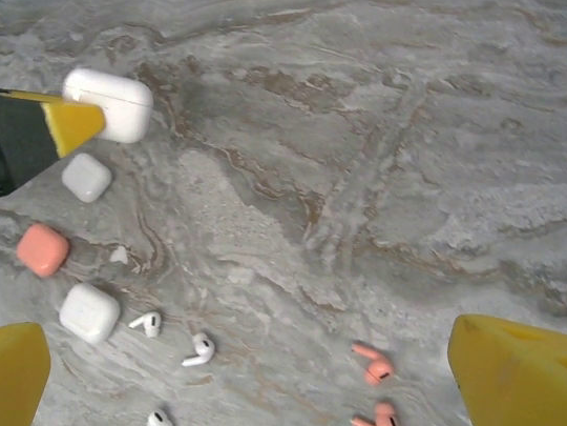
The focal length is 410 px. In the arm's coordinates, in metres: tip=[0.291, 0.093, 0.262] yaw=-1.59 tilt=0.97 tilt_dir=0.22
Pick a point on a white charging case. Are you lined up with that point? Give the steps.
White charging case: at (124, 99)
Where the gripper would land if lowered vertically: (358, 379)
Error right in the image ≈ -0.114 m
Error up in the image ≈ 0.168 m
Image right, in the arm's axes = (cos(yaw), sin(yaw)) = (cos(-1.59), sin(-1.59)) = (-0.019, -1.000)
Image up, in the arm's axes = (-sin(yaw), cos(yaw)) = (1.000, -0.019)
Move = error right × image right + error up × image up = -0.114 × (-0.019, -1.000) + 0.168 × (1.000, -0.019) = (0.170, 0.111) m
Goal = tip + move = (0.291, 0.093) + (0.170, 0.111) = (0.461, 0.204) m
Distance to move = √(0.170² + 0.111²) = 0.203 m
Lined up (within 0.02 m)? 0.203 ≥ 0.02, so no
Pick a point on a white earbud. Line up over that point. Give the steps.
White earbud: at (204, 346)
Where the gripper would land if lowered vertically: (358, 379)
Error right in the image ≈ -0.119 m
Error up in the image ≈ 0.028 m
Image right, in the arm's axes = (cos(yaw), sin(yaw)) = (cos(-1.59), sin(-1.59)) = (-0.019, -1.000)
Image up, in the arm's axes = (-sin(yaw), cos(yaw)) = (1.000, -0.019)
Move = error right × image right + error up × image up = -0.119 × (-0.019, -1.000) + 0.028 × (1.000, -0.019) = (0.030, 0.118) m
Goal = tip + move = (0.291, 0.093) + (0.030, 0.118) = (0.321, 0.211) m
Distance to move = √(0.030² + 0.118²) = 0.122 m
Lined up before the move (within 0.02 m)? 0.122 ≥ 0.02, so no
